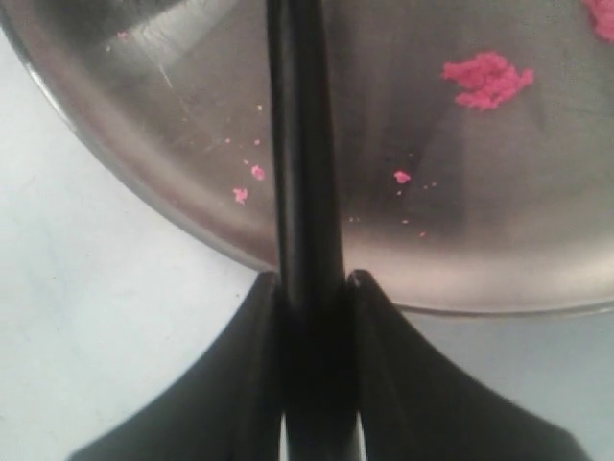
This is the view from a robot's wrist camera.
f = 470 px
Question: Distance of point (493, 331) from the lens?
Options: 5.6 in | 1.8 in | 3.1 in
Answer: 5.6 in

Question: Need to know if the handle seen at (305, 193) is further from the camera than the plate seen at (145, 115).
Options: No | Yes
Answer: No

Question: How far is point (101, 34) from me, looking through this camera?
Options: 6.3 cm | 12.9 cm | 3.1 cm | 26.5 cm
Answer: 12.9 cm

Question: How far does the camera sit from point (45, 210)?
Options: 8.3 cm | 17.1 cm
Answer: 17.1 cm

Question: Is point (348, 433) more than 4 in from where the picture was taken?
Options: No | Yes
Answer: No

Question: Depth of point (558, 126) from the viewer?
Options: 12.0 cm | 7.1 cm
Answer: 12.0 cm

